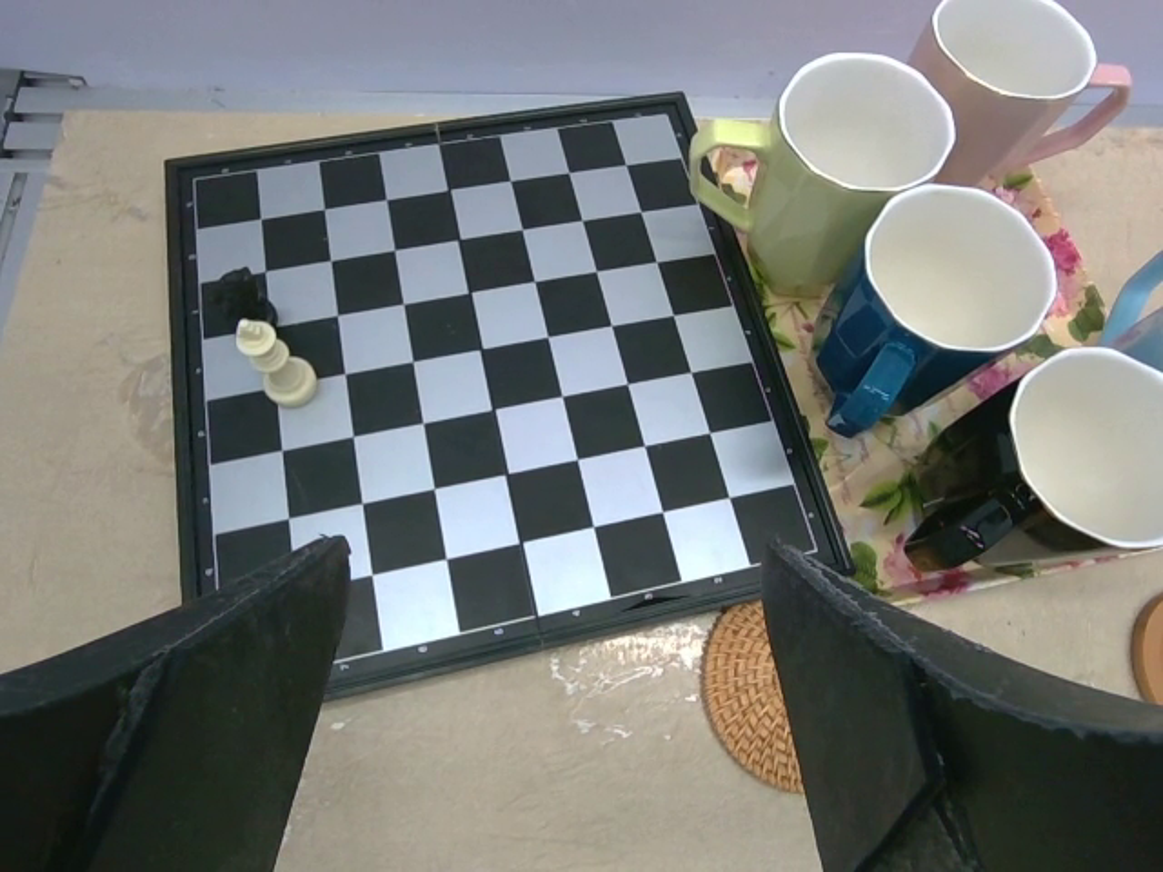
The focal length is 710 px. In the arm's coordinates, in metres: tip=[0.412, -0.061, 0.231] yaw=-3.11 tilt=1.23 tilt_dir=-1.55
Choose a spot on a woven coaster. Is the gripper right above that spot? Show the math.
Woven coaster: at (740, 685)
Going straight down, the gripper lands at: (554, 659)
Error right in the image ≈ 0.090 m
Error up in the image ≈ -0.013 m
Image right, in the arm's axes = (cos(yaw), sin(yaw)) = (cos(-3.11), sin(-3.11)) = (-1.000, -0.032)
Image up, in the arm's axes = (-sin(yaw), cos(yaw)) = (0.032, -1.000)
Move = error right * image right + error up * image up = 0.090 * (-1.000, -0.032) + (-0.013) * (0.032, -1.000) = (-0.090, 0.010) m
Goal = tip + move = (0.412, -0.061) + (-0.090, 0.010) = (0.322, -0.051) m
Distance to move = sqrt((-0.090)^2 + 0.010^2) = 0.091 m
Lined up (within 0.02 m)? 0.091 >= 0.02, so no
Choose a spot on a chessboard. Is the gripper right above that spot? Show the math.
Chessboard: at (551, 445)
Going straight down, the gripper lands at: (554, 659)
Error right in the image ≈ -0.004 m
Error up in the image ≈ 0.102 m
Image right, in the arm's axes = (cos(yaw), sin(yaw)) = (cos(-3.11), sin(-3.11)) = (-1.000, -0.032)
Image up, in the arm's axes = (-sin(yaw), cos(yaw)) = (0.032, -1.000)
Move = error right * image right + error up * image up = -0.004 * (-1.000, -0.032) + 0.102 * (0.032, -1.000) = (0.007, -0.102) m
Goal = tip + move = (0.412, -0.061) + (0.007, -0.102) = (0.419, -0.163) m
Distance to move = sqrt(0.007^2 + (-0.102)^2) = 0.102 m
Lined up (within 0.02 m)? 0.102 >= 0.02, so no
